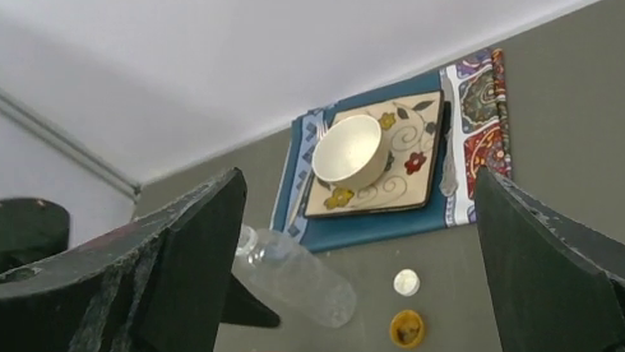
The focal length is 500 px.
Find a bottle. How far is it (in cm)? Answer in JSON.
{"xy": [271, 259], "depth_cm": 53.2}
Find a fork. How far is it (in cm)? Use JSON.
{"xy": [304, 194], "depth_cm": 81.5}
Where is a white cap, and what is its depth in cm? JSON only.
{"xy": [406, 281], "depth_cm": 61.5}
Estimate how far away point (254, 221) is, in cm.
84.4
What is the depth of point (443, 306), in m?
0.577
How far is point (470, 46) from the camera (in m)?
0.863
